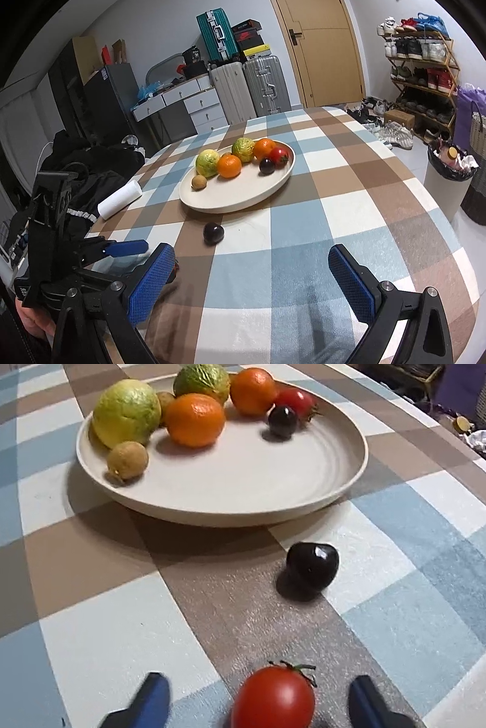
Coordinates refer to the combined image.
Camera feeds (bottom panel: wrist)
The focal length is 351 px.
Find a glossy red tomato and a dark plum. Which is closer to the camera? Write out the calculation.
Glossy red tomato: at (273, 712), depth ≈ 11.2 cm
Dark plum: at (313, 570), depth ≈ 16.0 cm
Comparison: 11.2 < 16.0
Answer: glossy red tomato
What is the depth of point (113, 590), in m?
0.161
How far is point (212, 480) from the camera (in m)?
0.214
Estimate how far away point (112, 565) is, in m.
0.169
